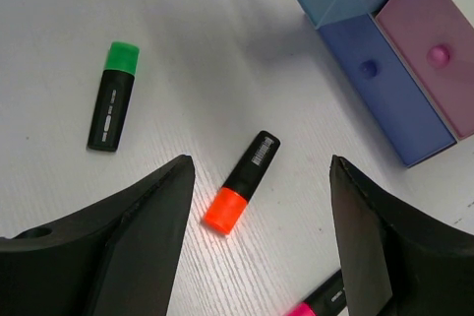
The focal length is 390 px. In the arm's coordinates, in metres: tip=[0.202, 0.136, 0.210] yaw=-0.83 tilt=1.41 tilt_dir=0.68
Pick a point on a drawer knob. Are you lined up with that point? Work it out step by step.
Drawer knob: pixel (438, 57)
Where the gripper would land if lowered straight down: (186, 256)
Gap right in the image ~ 0.185 m
Gap up in the image ~ 0.163 m
Image right, in the arm's axes = (cos(yaw), sin(yaw)) = (cos(-0.83), sin(-0.83)) = (0.675, -0.738)
Image up, in the arm's axes = (-sin(yaw), cos(yaw)) = (0.738, 0.675)
Move = gap right * image right + gap up * image up = 0.185 * (0.675, -0.738) + 0.163 * (0.738, 0.675) = (0.245, -0.027) m
Target = tip + move = (0.202, 0.136) + (0.245, -0.027) = (0.447, 0.109) m
Distance to move = sqrt(0.245**2 + (-0.027)**2) = 0.246 m
Lined up (within 0.02 m)? 0.246 >= 0.02, so no
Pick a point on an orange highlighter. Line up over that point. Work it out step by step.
Orange highlighter: pixel (232, 200)
Where the gripper would land if lowered straight down: (186, 256)
Gap right in the image ~ 0.031 m
Gap up in the image ~ 0.046 m
Image right, in the arm's axes = (cos(yaw), sin(yaw)) = (cos(-0.83), sin(-0.83)) = (0.675, -0.738)
Image up, in the arm's axes = (-sin(yaw), cos(yaw)) = (0.738, 0.675)
Move = gap right * image right + gap up * image up = 0.031 * (0.675, -0.738) + 0.046 * (0.738, 0.675) = (0.055, 0.008) m
Target = tip + move = (0.202, 0.136) + (0.055, 0.008) = (0.257, 0.144) m
Distance to move = sqrt(0.055**2 + 0.008**2) = 0.056 m
Lined up before the move (within 0.02 m)? 0.056 >= 0.02, so no
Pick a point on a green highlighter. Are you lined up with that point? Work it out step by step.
Green highlighter: pixel (118, 75)
Where the gripper would land if lowered straight down: (186, 256)
Gap right in the image ~ -0.082 m
Gap up in the image ~ 0.148 m
Image right, in the arm's axes = (cos(yaw), sin(yaw)) = (cos(-0.83), sin(-0.83)) = (0.675, -0.738)
Image up, in the arm's axes = (-sin(yaw), cos(yaw)) = (0.738, 0.675)
Move = gap right * image right + gap up * image up = -0.082 * (0.675, -0.738) + 0.148 * (0.738, 0.675) = (0.054, 0.160) m
Target = tip + move = (0.202, 0.136) + (0.054, 0.160) = (0.256, 0.296) m
Distance to move = sqrt(0.054**2 + 0.160**2) = 0.169 m
Lined up (within 0.02 m)? 0.169 >= 0.02, so no
